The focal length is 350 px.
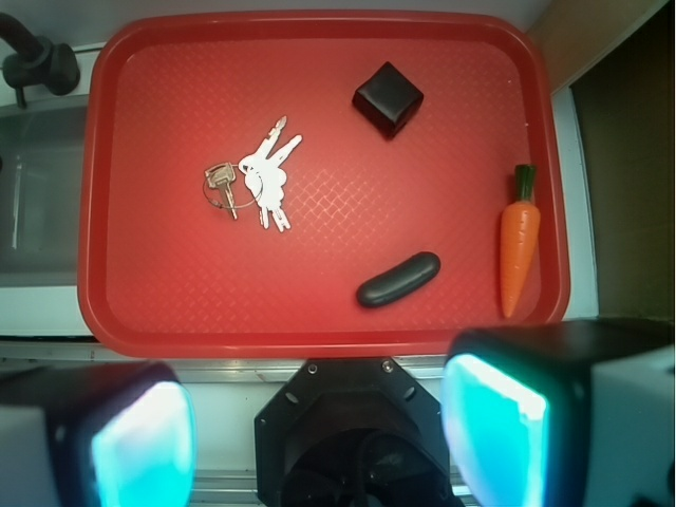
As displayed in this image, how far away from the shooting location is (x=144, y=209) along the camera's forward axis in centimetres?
30.3

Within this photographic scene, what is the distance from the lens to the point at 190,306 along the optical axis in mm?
297

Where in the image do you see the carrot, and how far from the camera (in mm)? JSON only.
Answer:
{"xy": [518, 246], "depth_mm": 290}

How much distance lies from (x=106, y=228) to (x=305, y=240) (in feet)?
0.581

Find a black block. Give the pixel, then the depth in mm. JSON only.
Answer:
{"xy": [388, 97], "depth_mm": 294}

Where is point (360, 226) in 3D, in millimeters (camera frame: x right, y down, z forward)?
(35, -28, 306)

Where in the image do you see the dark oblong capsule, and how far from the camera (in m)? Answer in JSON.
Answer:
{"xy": [398, 279], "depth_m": 0.287}

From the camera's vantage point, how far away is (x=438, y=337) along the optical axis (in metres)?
0.288

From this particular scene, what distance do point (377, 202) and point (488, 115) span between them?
0.443 feet

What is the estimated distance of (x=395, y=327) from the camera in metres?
0.299

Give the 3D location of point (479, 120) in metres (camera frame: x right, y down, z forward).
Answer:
(0.146, -0.127, 0.315)

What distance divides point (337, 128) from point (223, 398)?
0.844 feet

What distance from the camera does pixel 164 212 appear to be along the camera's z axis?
30.3 cm

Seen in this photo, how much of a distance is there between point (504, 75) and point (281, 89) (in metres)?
0.213

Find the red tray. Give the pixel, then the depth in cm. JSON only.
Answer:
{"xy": [318, 318], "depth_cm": 29.8}

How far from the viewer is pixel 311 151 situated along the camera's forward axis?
12.22 inches

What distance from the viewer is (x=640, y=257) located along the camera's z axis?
10.47 inches

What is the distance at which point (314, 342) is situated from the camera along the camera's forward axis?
0.926 ft
